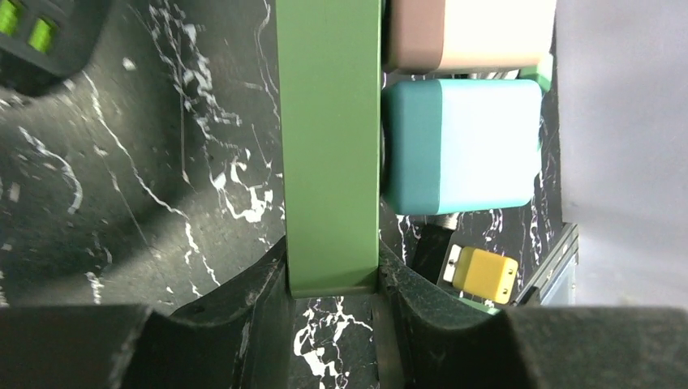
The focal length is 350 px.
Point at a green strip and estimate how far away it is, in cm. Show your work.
Location: (328, 30)
Edges: (283, 149), (379, 149)
Span in pixels = 379 - 283 = 96 px
Actual span ≈ 2.7 cm
Depth = focal length * actual span / span in pixels = 350 * 2.7 / 96 = 9.8 cm
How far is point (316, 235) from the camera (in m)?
0.105
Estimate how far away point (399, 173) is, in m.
0.104
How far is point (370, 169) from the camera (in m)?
0.101
